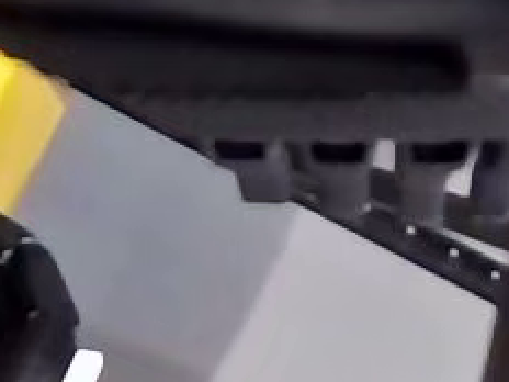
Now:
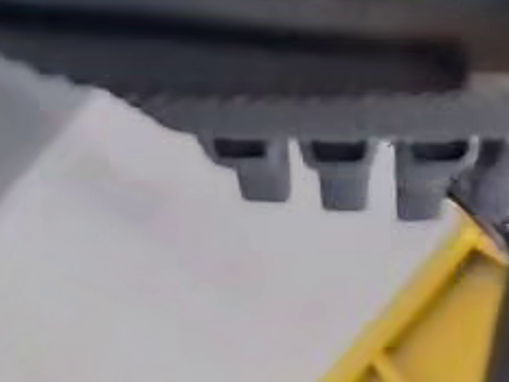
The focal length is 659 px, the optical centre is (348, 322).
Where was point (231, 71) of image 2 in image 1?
on the gripper
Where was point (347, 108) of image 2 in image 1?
on the gripper
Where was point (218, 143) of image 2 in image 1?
on the gripper
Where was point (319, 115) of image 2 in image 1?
on the gripper
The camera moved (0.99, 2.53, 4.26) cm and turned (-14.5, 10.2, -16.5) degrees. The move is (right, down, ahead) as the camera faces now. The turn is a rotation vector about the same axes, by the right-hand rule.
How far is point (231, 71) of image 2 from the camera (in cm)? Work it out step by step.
Match in image 1: it moves with the camera, so can't triangulate
Depth ≈ 5.7 cm
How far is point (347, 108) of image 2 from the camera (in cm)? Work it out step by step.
Match in image 1: it moves with the camera, so can't triangulate
Depth ≈ 6.2 cm
